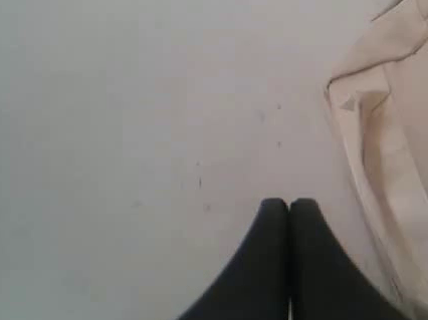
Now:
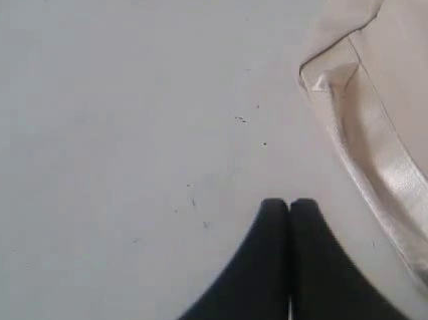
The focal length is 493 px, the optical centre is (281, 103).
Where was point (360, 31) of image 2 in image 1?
[396, 63]
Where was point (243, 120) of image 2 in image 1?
[263, 117]
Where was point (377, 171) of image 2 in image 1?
[388, 200]
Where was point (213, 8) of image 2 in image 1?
[252, 1]
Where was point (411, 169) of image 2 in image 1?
[425, 206]
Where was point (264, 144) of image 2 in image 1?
[279, 146]
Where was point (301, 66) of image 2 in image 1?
[330, 81]
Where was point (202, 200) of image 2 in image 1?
[210, 183]
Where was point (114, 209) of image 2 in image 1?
[121, 168]
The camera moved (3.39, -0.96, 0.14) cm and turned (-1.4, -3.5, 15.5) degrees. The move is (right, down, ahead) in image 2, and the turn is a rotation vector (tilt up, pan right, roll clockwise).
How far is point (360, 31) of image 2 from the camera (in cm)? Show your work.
Match in image 1: (396, 63)
Lens distortion: small
Without the rotation = (396, 63) rotated by (1.4, 3.5, -15.5) degrees = (411, 16)
Parallax in x = 411 − 360 = 51 px
Pixels from centre = 411 − 281 = 130 px
Depth = (focal length × move right − pixels from centre × move ahead) / parallax = (493 × 3.39 − 130 × 0.14) / 51 = (1671.27 − 18.2) / 51 = 1653.07 / 51 = 32.4 cm
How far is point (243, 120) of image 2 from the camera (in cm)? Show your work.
Match in image 1: (263, 117)
Lens distortion: small
Without the rotation = (263, 117) rotated by (1.4, 3.5, -15.5) degrees = (296, 105)
Parallax in x = 296 − 243 = 53 px
Pixels from centre = 296 − 281 = 15 px
Depth = (focal length × move right − pixels from centre × move ahead) / parallax = (493 × 3.39 − 15 × 0.14) / 53 = (1671.27 − 2.1) / 53 = 1669.17 / 53 = 31.5 cm
